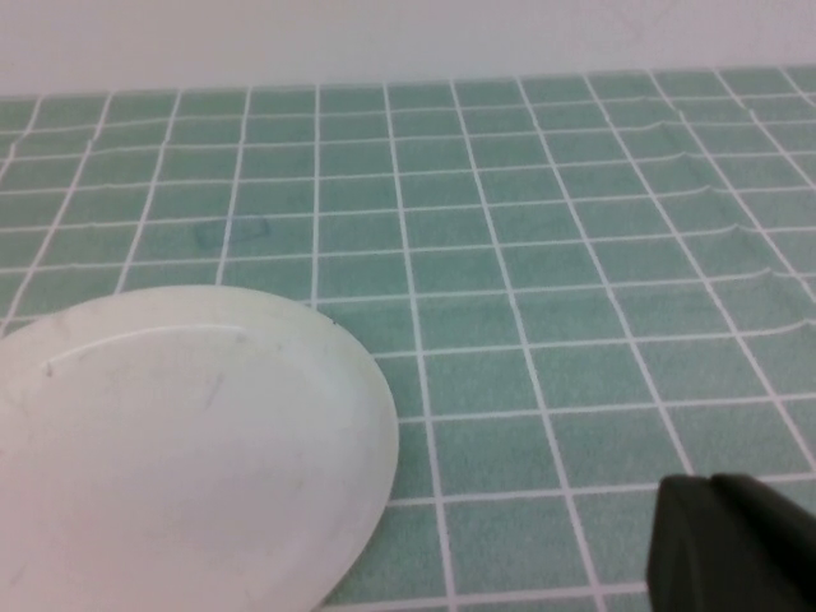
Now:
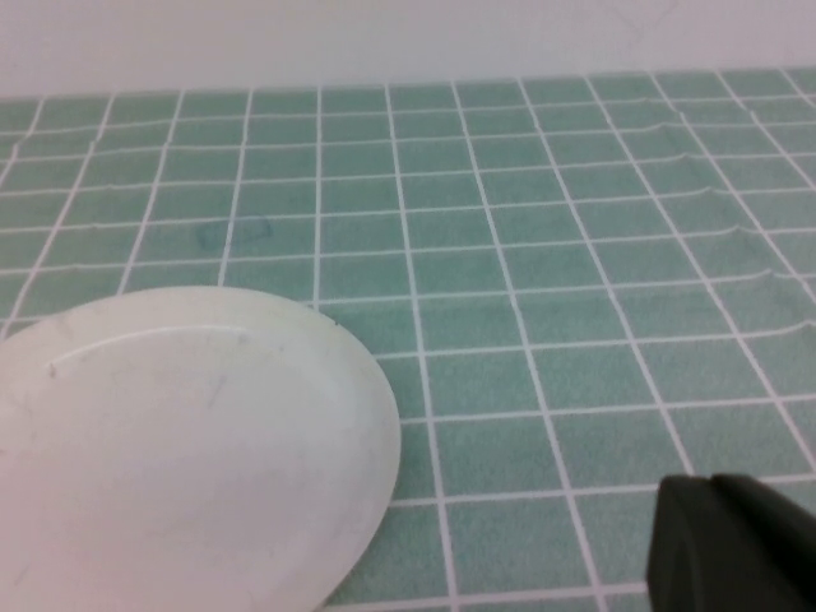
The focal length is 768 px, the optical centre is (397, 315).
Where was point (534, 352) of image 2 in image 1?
[533, 351]
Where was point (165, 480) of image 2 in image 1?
[162, 479]
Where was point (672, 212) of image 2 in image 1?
[671, 211]
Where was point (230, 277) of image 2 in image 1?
[228, 276]
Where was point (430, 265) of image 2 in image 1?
[428, 265]
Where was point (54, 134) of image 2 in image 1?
[51, 133]
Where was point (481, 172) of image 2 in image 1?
[479, 171]
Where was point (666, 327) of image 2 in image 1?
[664, 325]
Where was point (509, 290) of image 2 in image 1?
[507, 289]
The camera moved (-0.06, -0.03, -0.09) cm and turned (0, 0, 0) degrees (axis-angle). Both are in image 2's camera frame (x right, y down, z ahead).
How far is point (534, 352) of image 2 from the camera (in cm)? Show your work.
In image 1: (533, 351)
Lens distortion: small
Without the rotation = (533, 351) rotated by (0, 0, 0) degrees = (533, 351)
Shift in x = 533 - 534 = -1 px, too small to triangulate
Depth by eye ≈ 35.2 cm
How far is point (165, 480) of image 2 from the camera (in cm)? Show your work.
In image 1: (162, 479)
Lens distortion: small
Without the rotation = (162, 479) rotated by (0, 0, 0) degrees = (162, 479)
Shift in x = 162 - 165 = -3 px, too small to triangulate
Depth by eye ≈ 29.9 cm
